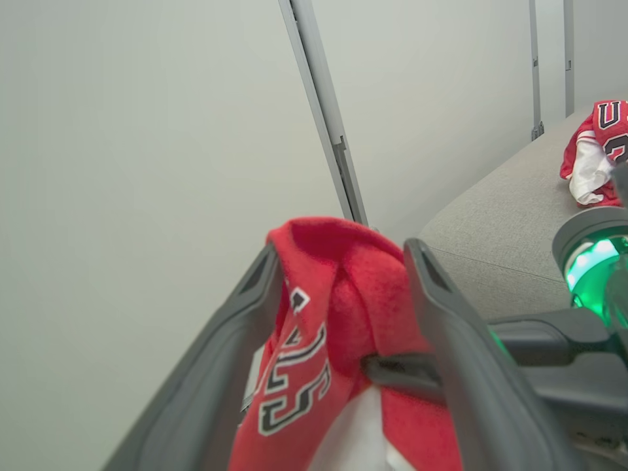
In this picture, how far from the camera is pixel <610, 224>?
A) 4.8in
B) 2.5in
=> A
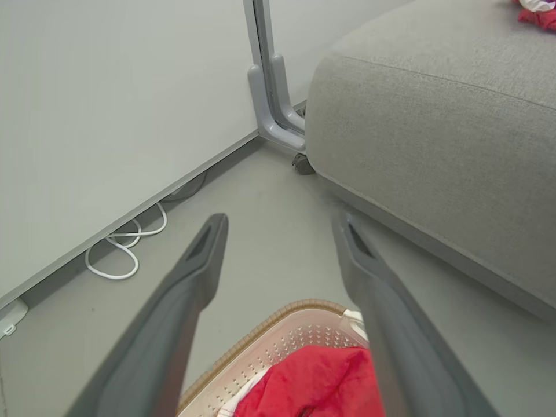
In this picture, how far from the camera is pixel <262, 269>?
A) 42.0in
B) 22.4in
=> B
